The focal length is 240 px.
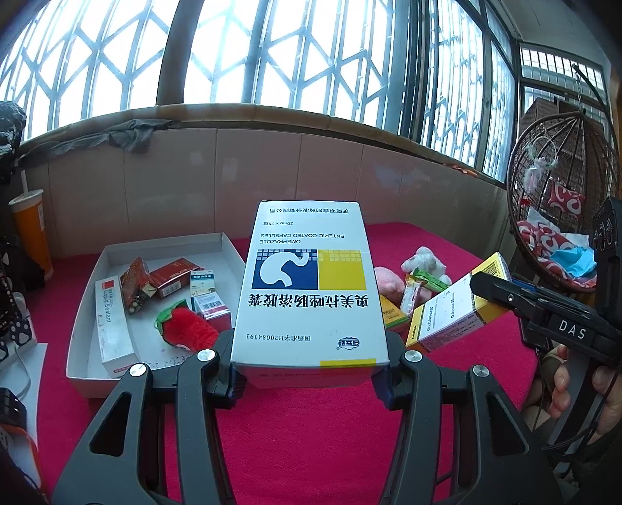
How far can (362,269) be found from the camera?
0.088 m

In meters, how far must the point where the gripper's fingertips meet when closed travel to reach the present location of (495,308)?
0.145

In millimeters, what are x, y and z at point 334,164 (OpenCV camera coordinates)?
(71, -236, 594)

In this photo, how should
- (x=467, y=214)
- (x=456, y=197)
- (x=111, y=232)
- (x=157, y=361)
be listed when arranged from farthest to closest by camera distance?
(x=467, y=214), (x=456, y=197), (x=111, y=232), (x=157, y=361)

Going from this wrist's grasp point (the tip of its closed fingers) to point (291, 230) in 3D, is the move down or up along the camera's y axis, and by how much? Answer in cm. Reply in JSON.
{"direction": "up", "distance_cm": 4.5}

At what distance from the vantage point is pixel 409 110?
2.622 ft

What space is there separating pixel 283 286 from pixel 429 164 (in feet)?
3.044

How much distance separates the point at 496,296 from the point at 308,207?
14.4cm

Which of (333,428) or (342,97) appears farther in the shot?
(342,97)

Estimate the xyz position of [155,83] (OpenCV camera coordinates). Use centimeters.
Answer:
(-42.1, -47.5, 43.3)

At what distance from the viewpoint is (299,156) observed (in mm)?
535

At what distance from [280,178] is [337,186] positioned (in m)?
0.169

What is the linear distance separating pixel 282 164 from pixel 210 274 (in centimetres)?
31.1

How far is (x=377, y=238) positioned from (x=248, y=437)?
582 mm

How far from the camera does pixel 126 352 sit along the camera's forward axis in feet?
0.589

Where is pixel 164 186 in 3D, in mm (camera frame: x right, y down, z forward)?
(-291, -139, 410)

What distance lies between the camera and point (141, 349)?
22.0 cm

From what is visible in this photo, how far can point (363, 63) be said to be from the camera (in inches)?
28.11

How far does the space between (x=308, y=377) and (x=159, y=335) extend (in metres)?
0.264

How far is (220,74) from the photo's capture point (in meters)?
0.519

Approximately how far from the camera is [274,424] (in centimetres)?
18.5

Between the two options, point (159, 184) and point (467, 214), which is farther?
point (467, 214)

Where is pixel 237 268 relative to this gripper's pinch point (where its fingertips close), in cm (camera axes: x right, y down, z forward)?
(-11.8, -1.1, 26.0)

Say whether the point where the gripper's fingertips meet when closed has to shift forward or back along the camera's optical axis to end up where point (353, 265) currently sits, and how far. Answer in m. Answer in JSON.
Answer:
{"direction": "back", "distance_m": 0.041}

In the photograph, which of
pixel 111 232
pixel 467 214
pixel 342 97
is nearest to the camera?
pixel 111 232

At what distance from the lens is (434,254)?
23.50 inches
